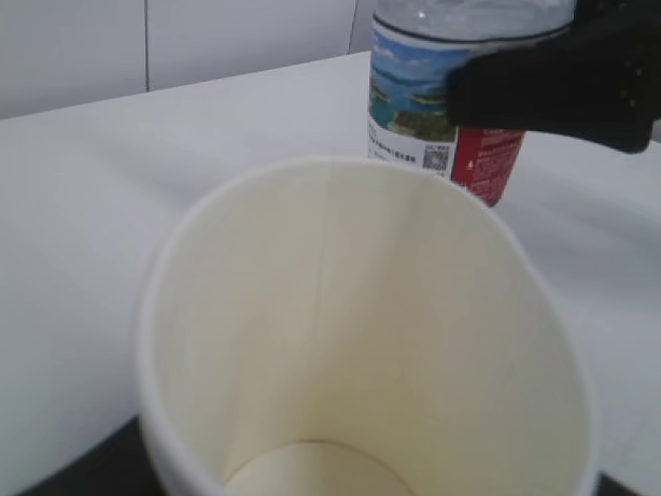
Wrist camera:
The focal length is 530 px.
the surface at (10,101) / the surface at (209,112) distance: 5.2 in
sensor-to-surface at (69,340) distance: 8.2 in
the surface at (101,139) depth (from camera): 13.5 in
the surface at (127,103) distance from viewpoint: 15.5 in
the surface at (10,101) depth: 13.9 in
